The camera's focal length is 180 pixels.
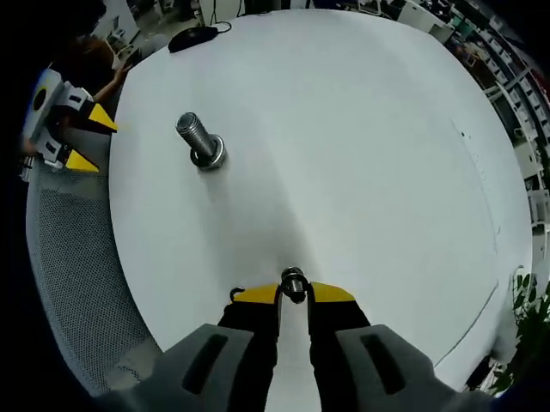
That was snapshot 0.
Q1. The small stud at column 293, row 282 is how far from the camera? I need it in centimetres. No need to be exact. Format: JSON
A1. {"estimate_cm": 12}

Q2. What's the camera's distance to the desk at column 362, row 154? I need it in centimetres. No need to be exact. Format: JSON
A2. {"estimate_cm": 18}

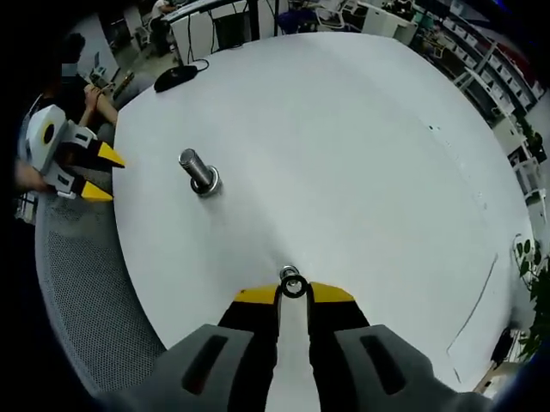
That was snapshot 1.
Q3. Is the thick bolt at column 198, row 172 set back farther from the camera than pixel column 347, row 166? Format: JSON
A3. {"estimate": false}

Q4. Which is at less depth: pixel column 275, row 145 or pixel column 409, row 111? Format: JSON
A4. {"estimate": "pixel column 275, row 145"}

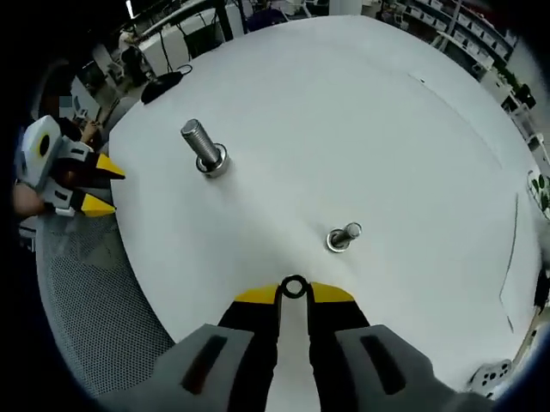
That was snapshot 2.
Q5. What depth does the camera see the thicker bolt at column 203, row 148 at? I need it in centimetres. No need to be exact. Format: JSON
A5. {"estimate_cm": 15}

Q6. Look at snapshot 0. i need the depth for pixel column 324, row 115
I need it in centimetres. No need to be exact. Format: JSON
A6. {"estimate_cm": 19}

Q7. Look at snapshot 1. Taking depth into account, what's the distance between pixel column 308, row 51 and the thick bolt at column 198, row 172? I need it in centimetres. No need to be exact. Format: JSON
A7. {"estimate_cm": 42}

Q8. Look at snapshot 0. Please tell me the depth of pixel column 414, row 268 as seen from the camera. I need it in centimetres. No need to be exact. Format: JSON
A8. {"estimate_cm": 16}

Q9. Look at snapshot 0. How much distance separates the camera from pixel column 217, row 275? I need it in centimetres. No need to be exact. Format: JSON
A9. {"estimate_cm": 15}

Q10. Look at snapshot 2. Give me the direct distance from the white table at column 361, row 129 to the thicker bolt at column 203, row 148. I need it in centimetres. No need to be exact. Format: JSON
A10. {"estimate_cm": 18}

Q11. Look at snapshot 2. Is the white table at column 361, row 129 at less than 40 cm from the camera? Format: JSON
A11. {"estimate": true}

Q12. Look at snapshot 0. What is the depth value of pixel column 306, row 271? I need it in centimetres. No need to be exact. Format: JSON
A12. {"estimate_cm": 16}

